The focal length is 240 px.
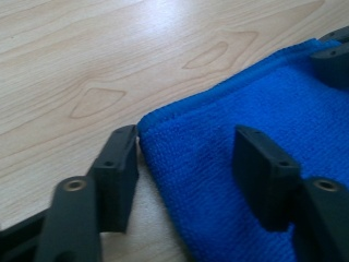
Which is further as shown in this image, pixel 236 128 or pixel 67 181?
pixel 236 128

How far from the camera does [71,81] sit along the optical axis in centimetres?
12.7

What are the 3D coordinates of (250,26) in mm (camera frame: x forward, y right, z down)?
(164, 51, -71)

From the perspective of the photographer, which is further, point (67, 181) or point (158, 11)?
point (158, 11)

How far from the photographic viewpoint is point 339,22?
6.95 inches

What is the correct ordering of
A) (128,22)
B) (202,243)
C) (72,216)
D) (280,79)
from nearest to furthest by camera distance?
1. (72,216)
2. (202,243)
3. (280,79)
4. (128,22)

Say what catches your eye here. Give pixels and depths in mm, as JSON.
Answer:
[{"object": "towel", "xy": [312, 135], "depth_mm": 109}]

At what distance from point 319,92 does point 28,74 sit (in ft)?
0.507

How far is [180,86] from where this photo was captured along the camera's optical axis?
134mm

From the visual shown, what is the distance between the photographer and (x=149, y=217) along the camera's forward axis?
3.93 inches

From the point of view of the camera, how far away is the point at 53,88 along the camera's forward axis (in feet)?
0.405

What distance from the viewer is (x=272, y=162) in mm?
68

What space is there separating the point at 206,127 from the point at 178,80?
0.044 m

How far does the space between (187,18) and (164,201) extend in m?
0.125

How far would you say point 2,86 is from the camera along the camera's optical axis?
0.395ft

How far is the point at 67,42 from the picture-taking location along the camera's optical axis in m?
0.139

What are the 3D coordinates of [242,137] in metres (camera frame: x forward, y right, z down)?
(0.086, 0.024, 0.002)

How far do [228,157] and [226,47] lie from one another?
8.3 centimetres
